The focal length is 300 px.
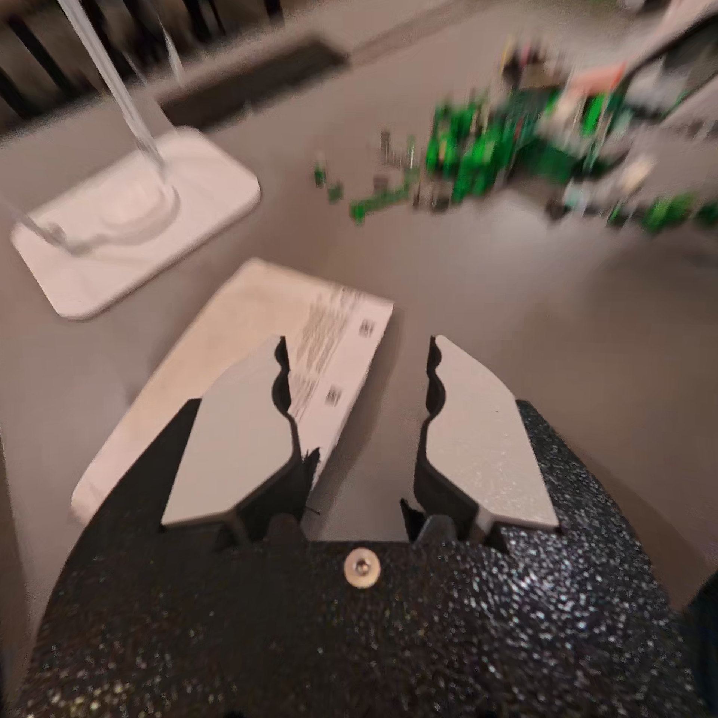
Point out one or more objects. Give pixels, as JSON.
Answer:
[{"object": "white paper bag", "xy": [248, 349]}]

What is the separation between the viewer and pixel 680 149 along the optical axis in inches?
11.89

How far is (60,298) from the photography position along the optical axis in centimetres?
27.7

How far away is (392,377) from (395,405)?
0.073 ft

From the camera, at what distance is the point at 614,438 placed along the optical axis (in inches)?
7.91

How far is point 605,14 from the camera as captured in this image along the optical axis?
41.0 cm

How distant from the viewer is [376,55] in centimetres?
41.1

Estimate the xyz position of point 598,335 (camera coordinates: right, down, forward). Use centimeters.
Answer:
(18.4, -1.8, 23.1)

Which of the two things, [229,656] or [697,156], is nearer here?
[229,656]

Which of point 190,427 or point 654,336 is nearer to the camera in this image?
point 190,427

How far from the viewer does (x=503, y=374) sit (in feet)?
0.735

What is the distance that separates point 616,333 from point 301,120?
40.4cm

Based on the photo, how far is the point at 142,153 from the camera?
0.354 m

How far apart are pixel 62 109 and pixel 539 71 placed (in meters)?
1.977

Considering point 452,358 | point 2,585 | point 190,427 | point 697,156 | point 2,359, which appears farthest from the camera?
point 697,156

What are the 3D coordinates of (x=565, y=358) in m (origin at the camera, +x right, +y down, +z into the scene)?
(0.155, 0.000, 0.226)

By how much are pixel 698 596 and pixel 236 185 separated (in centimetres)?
55.6

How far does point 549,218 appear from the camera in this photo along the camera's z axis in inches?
11.02
